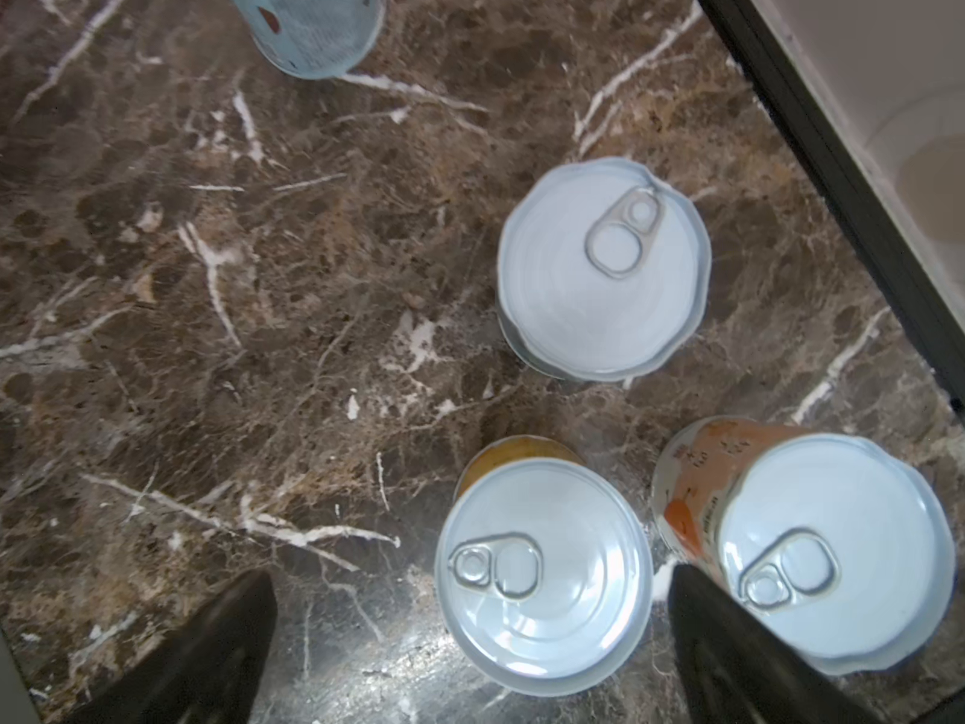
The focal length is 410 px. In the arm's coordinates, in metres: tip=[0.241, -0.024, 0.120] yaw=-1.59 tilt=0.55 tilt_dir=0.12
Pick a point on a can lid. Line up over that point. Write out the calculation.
Can lid: pixel (541, 556)
Spot straight below the gripper: (477, 519)
Error right in the image: about 0.022 m
Error up in the image: about -0.012 m
Image right, in the arm's axes = (cos(yaw), sin(yaw)) = (cos(-1.59), sin(-1.59)) = (-0.019, -1.000)
Image up, in the arm's axes = (-sin(yaw), cos(yaw)) = (1.000, -0.019)
Move = error right * image right + error up * image up = 0.022 * (-0.019, -1.000) + (-0.012) * (1.000, -0.019) = (-0.012, -0.022) m
Target = tip + move = (0.241, -0.024) + (-0.012, -0.022) = (0.229, -0.046) m
Length of the move = sqrt((-0.012)^2 + (-0.022)^2) = 0.025 m
Lined up already (within 0.02 m)? 0.025 >= 0.02, so no
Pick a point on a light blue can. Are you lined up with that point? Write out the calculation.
Light blue can: pixel (312, 36)
Spot straight below the gripper: (477, 519)
Error right in the image: about -0.081 m
Error up in the image: about 0.201 m
Image right, in the arm's axes = (cos(yaw), sin(yaw)) = (cos(-1.59), sin(-1.59)) = (-0.019, -1.000)
Image up, in the arm's axes = (-sin(yaw), cos(yaw)) = (1.000, -0.019)
Move = error right * image right + error up * image up = -0.081 * (-0.019, -1.000) + 0.201 * (1.000, -0.019) = (0.203, 0.077) m
Target = tip + move = (0.241, -0.024) + (0.203, 0.077) = (0.444, 0.053) m
Length of the move = sqrt(0.203^2 + 0.077^2) = 0.217 m
Lined up (within 0.02 m)? 0.217 >= 0.02, so no
